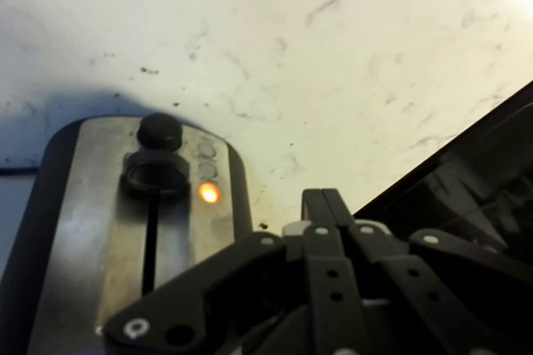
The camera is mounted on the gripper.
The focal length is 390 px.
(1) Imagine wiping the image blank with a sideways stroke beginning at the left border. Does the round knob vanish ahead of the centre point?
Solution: Yes
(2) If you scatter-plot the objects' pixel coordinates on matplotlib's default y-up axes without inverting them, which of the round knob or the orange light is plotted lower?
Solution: The round knob
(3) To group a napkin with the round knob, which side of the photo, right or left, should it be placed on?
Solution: Left
